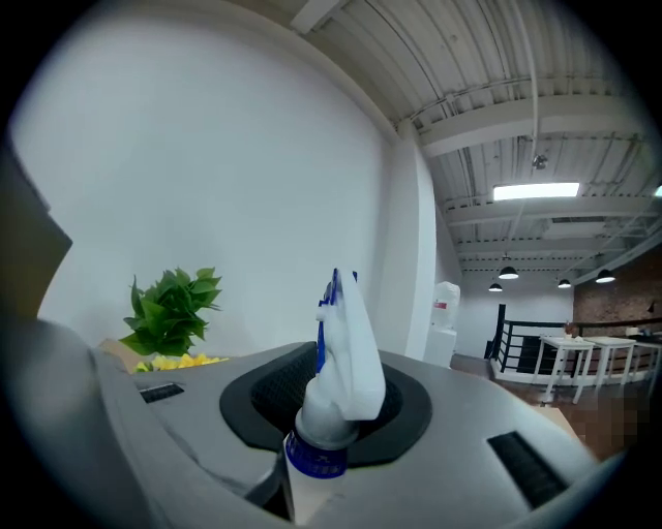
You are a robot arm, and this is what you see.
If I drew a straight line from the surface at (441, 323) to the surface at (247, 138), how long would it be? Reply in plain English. Estimated: 1828 millimetres.
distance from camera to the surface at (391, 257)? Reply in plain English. About 1019 millimetres from the camera.
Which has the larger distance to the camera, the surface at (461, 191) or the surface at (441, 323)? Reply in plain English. The surface at (461, 191) is further.
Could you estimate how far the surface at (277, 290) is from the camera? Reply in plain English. It's 584 millimetres away.
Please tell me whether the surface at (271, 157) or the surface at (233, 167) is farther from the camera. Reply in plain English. The surface at (271, 157), I'd say.
